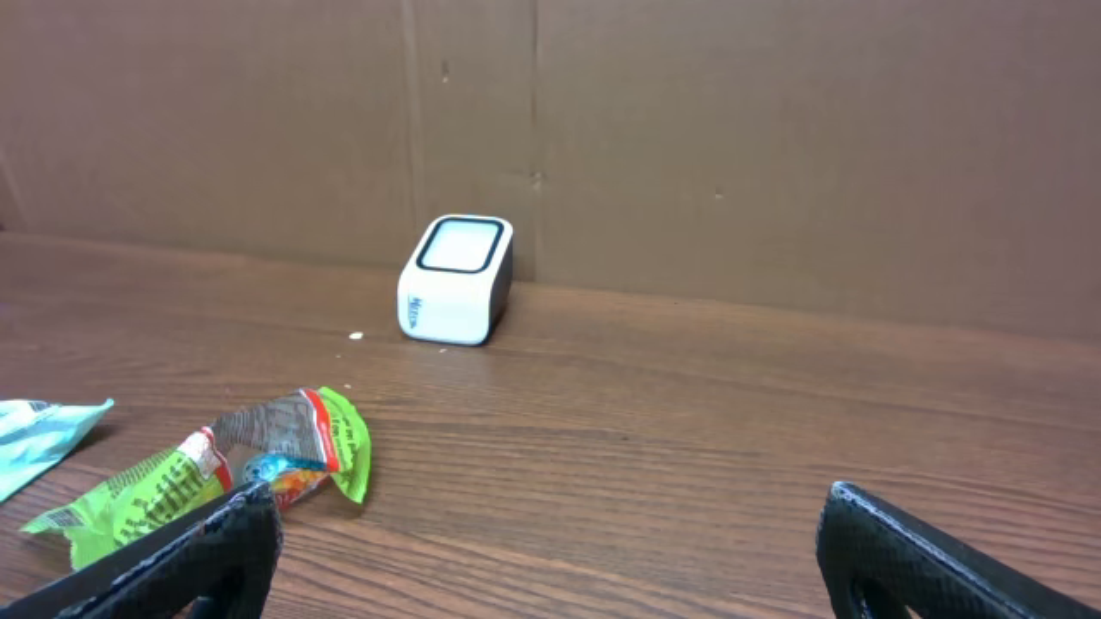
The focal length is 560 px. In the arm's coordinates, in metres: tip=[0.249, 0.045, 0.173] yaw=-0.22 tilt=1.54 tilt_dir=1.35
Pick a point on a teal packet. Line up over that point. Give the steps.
Teal packet: pixel (43, 429)
Spot straight below the gripper: below the image
Error right in the image ≈ -0.334 m
Error up in the image ≈ 0.224 m
Image right, in the arm's axes = (cos(yaw), sin(yaw)) = (cos(-0.22), sin(-0.22)) = (0.976, -0.218)
Image up, in the arm's axes = (-sin(yaw), cos(yaw)) = (0.218, 0.976)
Move = error right × image right + error up × image up = -0.334 × (0.976, -0.218) + 0.224 × (0.218, 0.976) = (-0.277, 0.291) m
New position = tip + move = (0.249, 0.045) + (-0.277, 0.291) = (-0.028, 0.336) m
Length of the move = √((-0.277)² + 0.291²) = 0.402 m
Lined up to begin with (within 0.02 m)? 0.402 ≥ 0.02, so no
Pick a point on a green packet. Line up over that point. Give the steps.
Green packet: pixel (293, 441)
Spot straight below the gripper: below the image
Error right in the image ≈ -0.151 m
Error up in the image ≈ 0.194 m
Image right, in the arm's axes = (cos(yaw), sin(yaw)) = (cos(-0.22), sin(-0.22)) = (0.976, -0.218)
Image up, in the arm's axes = (-sin(yaw), cos(yaw)) = (0.218, 0.976)
Move = error right × image right + error up × image up = -0.151 × (0.976, -0.218) + 0.194 × (0.218, 0.976) = (-0.105, 0.222) m
New position = tip + move = (0.249, 0.045) + (-0.105, 0.222) = (0.144, 0.267) m
Length of the move = √((-0.105)² + 0.222²) = 0.246 m
Lined up to begin with (within 0.02 m)? 0.246 ≥ 0.02, so no
